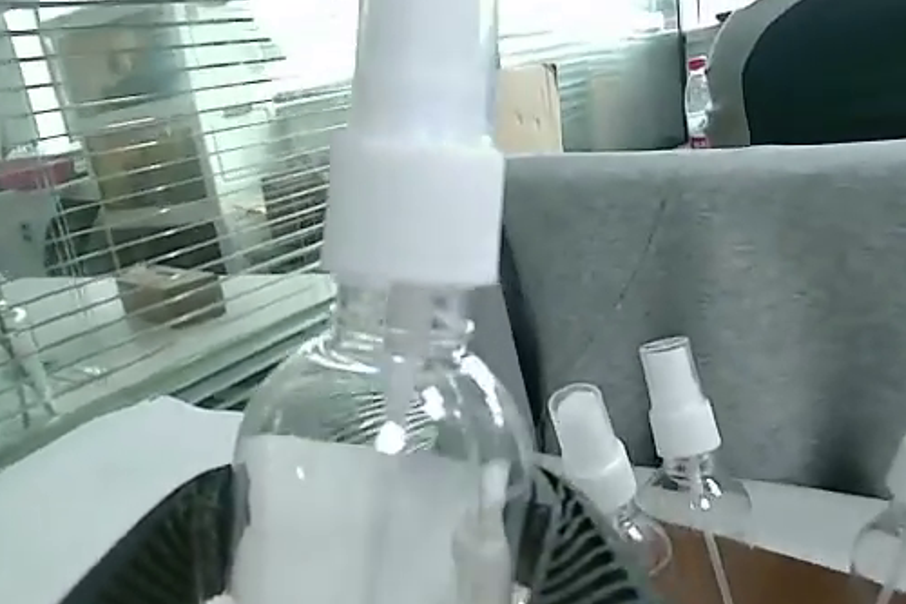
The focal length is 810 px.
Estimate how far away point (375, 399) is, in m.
0.114
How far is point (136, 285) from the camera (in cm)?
81.5
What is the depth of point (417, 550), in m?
0.120
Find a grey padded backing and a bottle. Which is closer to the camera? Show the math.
Grey padded backing: pixel (809, 267), depth ~ 40.4 cm
Bottle: pixel (691, 494), depth ~ 30.1 cm
Comparison: 30.1 < 40.4
Closer to the camera: bottle
